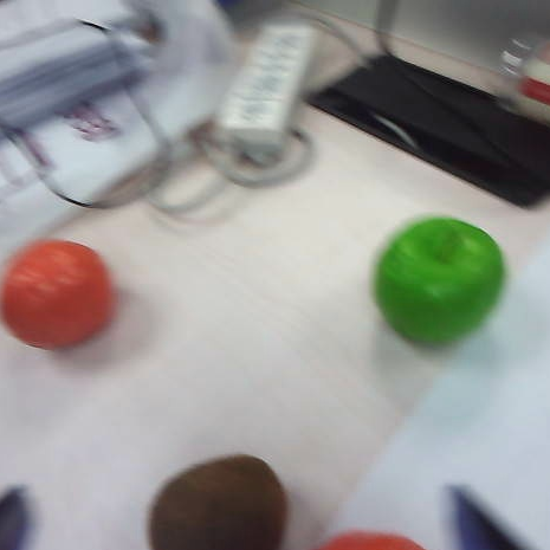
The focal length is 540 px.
Would it be false to say the orange at pixel (57,301) is to the right of the white power strip from the camera's view? -> yes
Is a small rightward camera yaw a good way to centre the orange at pixel (57,301)? -> no
If a tool sweeps the apple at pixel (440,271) leftward in the camera image, does the apple get closer to the kiwi? -> yes
Leave the leftmost of the two items and take the other. Which one gets taken, the apple or the white power strip? -> the apple
If the photo were flipped upside down, which of the apple or the kiwi would end up nearer the bottom edge? -> the apple
Starting at the camera, which would the arm touch after the shorter straight move, the kiwi or the white power strip? -> the kiwi
